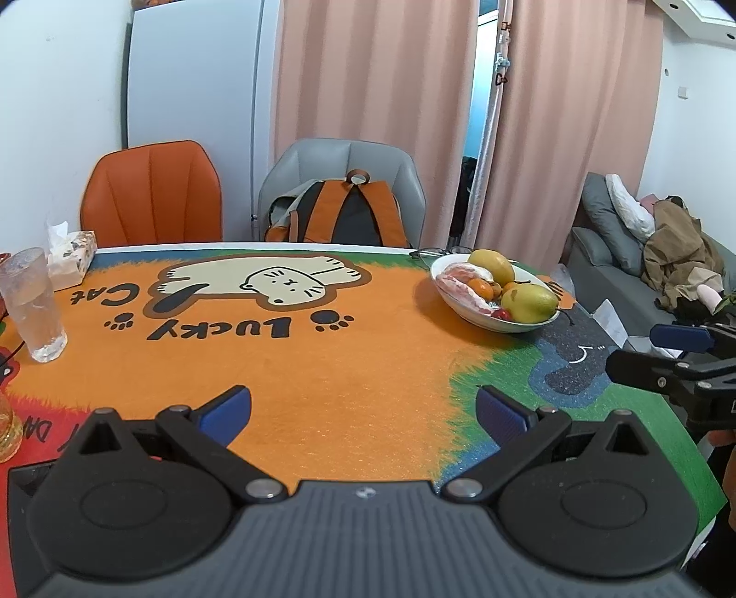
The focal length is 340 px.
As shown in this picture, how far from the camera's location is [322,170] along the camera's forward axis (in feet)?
3.086

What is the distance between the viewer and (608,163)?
68.09 inches

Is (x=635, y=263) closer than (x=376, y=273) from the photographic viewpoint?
No

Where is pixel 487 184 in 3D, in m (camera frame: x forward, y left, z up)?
(1.658, -0.651, 0.650)

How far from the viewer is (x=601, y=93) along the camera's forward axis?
1.408 m

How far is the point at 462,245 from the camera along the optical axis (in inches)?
74.36

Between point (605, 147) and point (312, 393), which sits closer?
point (312, 393)

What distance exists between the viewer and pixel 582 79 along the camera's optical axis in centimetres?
135.3

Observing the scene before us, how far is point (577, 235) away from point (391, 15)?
1680 mm

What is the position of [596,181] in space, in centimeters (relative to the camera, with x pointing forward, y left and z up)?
(177.7, -153.6, 83.2)

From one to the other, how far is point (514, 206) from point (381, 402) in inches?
69.68

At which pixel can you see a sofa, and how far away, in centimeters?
(612, 258), 172.1 centimeters

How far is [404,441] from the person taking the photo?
28.6 centimetres

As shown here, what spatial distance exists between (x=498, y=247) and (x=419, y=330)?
1.667m

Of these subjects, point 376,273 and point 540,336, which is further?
point 376,273

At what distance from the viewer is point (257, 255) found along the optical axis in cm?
56.6

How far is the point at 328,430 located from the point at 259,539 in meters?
0.254

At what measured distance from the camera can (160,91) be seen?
83.0cm
